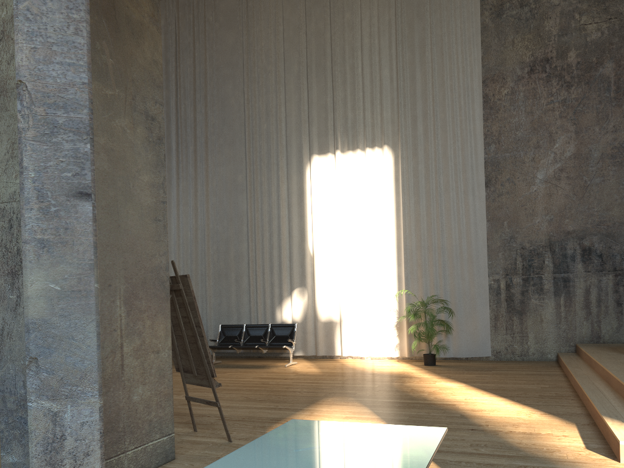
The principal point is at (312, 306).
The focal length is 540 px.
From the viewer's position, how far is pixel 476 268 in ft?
34.3

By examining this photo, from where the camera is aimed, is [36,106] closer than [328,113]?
Yes

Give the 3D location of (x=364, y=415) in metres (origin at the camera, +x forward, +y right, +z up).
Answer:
(5.86, 0.58, -1.20)

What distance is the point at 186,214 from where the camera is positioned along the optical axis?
12.8m

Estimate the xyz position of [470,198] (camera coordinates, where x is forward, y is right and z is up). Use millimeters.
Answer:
(10454, 3087, 2109)

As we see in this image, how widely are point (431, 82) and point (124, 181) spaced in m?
8.53

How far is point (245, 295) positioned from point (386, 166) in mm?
4224

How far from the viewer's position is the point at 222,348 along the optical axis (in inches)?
444

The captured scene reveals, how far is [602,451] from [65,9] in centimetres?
467

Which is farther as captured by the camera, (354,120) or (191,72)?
(191,72)

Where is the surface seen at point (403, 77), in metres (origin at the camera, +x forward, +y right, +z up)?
(10.91, 1.86, 4.67)

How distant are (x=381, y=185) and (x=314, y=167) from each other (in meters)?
1.54

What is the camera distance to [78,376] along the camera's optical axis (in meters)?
2.56

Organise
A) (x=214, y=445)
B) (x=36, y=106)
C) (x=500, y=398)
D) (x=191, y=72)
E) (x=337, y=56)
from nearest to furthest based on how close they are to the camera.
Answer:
(x=36, y=106) < (x=214, y=445) < (x=500, y=398) < (x=337, y=56) < (x=191, y=72)

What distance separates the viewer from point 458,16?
1049cm

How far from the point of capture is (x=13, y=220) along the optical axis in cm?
354

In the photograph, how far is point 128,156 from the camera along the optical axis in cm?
397

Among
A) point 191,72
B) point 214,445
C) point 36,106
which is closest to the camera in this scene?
point 36,106

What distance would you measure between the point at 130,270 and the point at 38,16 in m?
1.82

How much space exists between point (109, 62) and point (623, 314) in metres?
9.41

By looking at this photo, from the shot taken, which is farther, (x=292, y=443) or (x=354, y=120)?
(x=354, y=120)

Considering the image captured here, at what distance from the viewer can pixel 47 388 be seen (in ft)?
8.23

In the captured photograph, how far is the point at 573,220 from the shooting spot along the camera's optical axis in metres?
9.97
